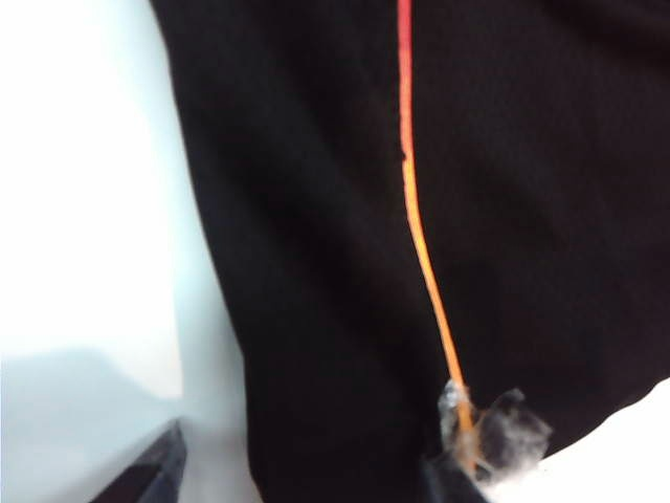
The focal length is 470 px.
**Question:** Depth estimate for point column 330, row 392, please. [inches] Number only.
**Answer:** 4.4

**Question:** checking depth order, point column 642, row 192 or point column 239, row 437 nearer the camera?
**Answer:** point column 239, row 437

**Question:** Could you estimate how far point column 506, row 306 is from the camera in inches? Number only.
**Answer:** 5.0

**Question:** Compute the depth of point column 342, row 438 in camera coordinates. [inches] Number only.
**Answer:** 4.6

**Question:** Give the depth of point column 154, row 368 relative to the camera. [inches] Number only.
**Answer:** 4.1

